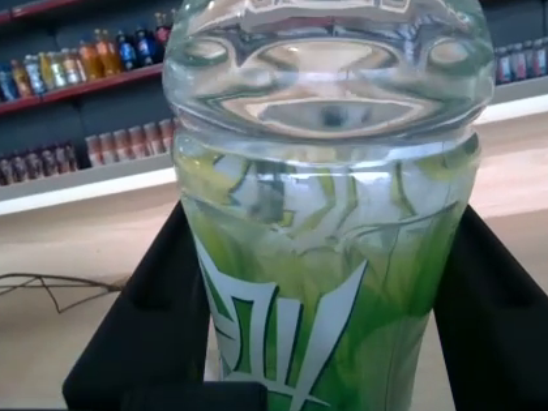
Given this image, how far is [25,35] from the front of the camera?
6.339ft

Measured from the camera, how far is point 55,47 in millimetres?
1962

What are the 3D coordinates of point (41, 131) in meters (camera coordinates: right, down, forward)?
(-1.138, -0.365, 2.114)

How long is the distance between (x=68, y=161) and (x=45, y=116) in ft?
0.970

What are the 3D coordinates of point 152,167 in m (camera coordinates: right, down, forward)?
(-0.157, -0.049, 0.556)

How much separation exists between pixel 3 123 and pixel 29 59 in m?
0.439

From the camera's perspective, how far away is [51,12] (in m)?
1.793

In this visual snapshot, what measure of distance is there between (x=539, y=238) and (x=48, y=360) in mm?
603

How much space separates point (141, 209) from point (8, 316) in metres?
0.253

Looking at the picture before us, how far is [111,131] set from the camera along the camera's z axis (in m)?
2.111

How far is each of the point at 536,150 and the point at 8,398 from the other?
684 millimetres

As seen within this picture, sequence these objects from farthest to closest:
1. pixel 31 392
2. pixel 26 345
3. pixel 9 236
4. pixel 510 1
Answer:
pixel 510 1 → pixel 9 236 → pixel 26 345 → pixel 31 392

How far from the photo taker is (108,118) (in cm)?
209.2

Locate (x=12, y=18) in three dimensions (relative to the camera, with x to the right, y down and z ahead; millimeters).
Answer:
(-1078, -772, 1772)

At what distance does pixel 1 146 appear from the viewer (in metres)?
2.138

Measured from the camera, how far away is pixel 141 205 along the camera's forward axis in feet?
2.199

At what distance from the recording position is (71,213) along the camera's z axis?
0.693 m

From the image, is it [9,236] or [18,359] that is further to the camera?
[9,236]

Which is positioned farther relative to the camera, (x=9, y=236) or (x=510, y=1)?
(x=510, y=1)

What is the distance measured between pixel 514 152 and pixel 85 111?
78.79 inches

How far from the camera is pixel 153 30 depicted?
1.951 meters

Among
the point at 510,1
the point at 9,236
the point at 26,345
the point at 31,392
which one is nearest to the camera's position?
the point at 31,392

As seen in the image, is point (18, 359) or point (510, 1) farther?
point (510, 1)
